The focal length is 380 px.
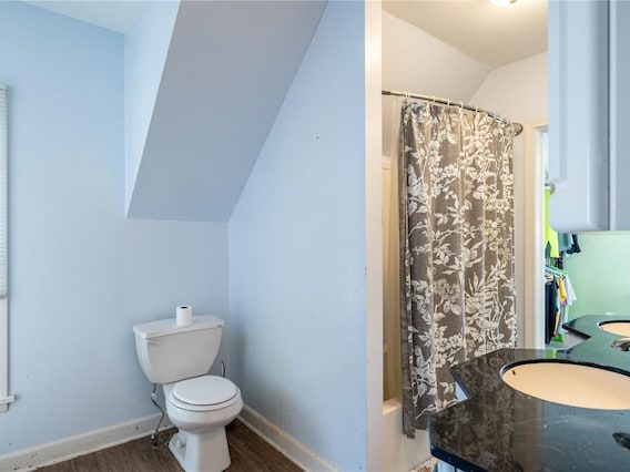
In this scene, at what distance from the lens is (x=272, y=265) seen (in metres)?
2.20

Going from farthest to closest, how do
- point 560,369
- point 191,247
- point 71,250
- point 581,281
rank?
point 581,281 > point 191,247 > point 71,250 > point 560,369

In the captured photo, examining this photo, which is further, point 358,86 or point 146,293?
point 146,293

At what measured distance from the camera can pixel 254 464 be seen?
77.6 inches

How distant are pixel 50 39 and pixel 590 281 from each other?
13.2 feet

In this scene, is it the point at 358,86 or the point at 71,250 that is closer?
the point at 358,86

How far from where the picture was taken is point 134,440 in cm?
216

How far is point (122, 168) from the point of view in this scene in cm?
219

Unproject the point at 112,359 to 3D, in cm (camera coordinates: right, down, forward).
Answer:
(-118, 72, 215)

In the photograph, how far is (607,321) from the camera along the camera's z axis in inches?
63.7

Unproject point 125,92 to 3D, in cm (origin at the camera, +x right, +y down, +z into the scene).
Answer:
(-112, -85, 218)

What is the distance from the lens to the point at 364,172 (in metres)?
1.62

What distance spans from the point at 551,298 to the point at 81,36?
4.05 meters

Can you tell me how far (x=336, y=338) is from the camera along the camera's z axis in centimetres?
178

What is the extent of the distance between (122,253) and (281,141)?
1144 mm

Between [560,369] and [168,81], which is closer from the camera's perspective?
[560,369]

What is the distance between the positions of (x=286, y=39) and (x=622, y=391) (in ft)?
6.11

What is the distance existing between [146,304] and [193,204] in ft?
2.22

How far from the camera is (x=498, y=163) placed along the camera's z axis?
225 cm

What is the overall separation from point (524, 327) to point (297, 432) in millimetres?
1637

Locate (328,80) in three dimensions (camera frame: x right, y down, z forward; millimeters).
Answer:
(64, -741, 1789)

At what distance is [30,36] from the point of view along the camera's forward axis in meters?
1.90

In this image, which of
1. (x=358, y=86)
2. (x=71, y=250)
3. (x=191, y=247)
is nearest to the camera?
(x=358, y=86)
